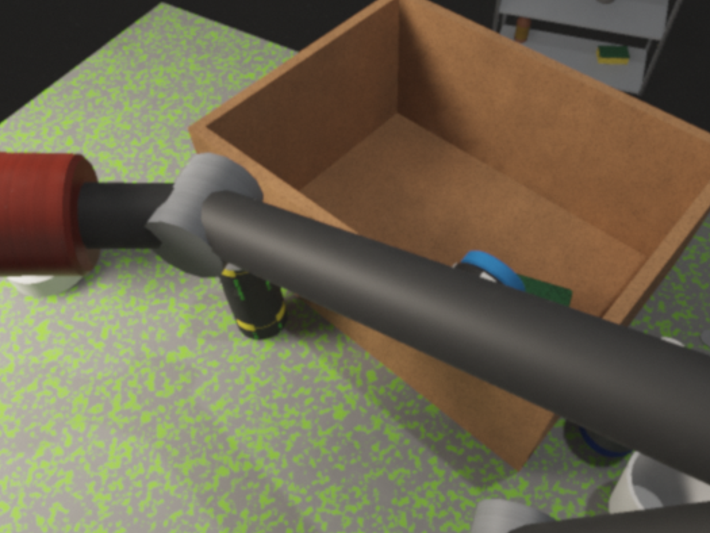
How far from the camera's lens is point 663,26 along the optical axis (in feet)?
6.776

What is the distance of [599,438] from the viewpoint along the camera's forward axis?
0.532 m

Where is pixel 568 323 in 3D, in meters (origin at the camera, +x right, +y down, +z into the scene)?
(0.079, 0.021, 0.226)

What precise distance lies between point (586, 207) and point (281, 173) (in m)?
0.345

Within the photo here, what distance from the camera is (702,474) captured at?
194 mm

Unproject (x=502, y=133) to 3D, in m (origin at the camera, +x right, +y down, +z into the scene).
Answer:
(0.170, -0.153, 0.704)

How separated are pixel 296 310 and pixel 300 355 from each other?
0.174 ft

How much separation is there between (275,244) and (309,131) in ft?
1.315

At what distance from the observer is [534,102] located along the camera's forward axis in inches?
25.28

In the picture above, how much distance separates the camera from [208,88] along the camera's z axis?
0.866m

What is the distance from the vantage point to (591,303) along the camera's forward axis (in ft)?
2.090

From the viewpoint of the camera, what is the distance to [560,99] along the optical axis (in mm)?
617

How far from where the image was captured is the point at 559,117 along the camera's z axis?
63.2 cm

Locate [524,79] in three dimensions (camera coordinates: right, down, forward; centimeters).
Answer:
(17.5, -19.4, 63.3)

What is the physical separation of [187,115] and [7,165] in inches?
20.01

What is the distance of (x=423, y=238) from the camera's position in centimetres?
69.5
